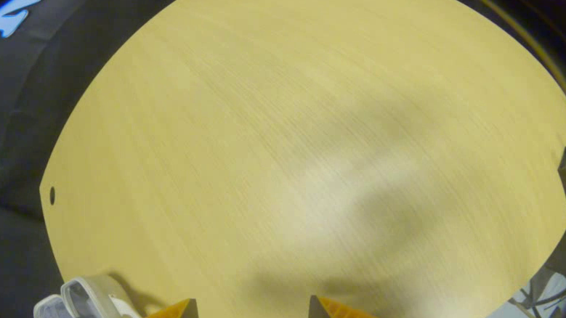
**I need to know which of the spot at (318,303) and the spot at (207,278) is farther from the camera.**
spot at (207,278)

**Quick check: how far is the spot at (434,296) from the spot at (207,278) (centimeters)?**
21.8

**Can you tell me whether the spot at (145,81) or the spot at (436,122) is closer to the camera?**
spot at (436,122)

